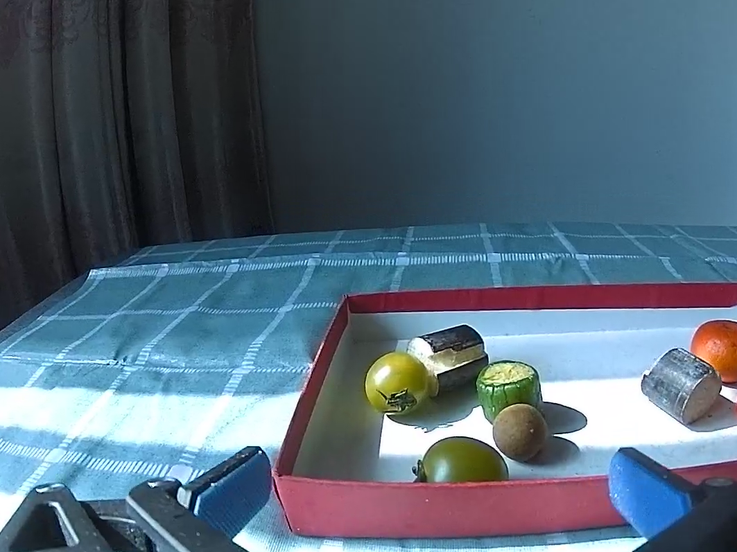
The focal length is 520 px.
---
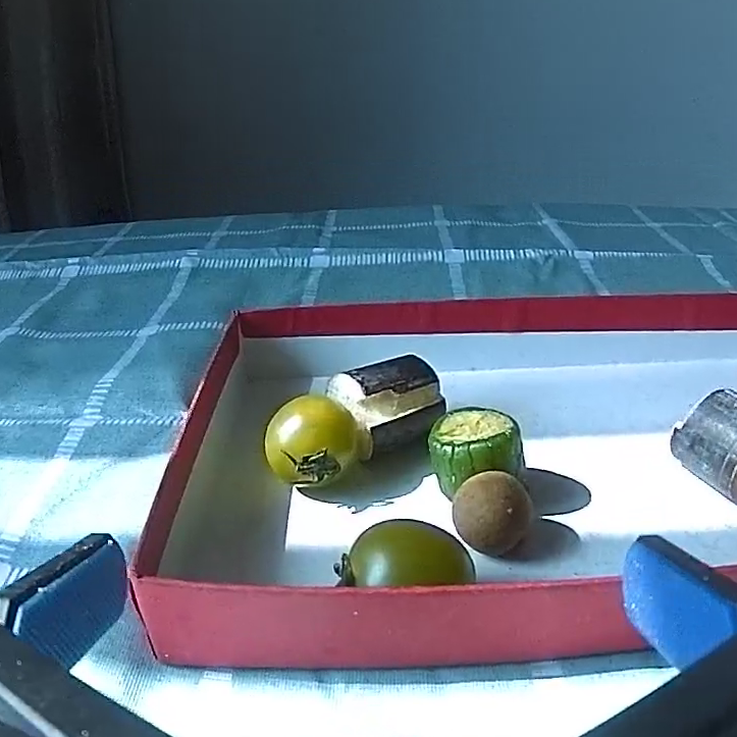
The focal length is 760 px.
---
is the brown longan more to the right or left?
Right
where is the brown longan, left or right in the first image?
Right
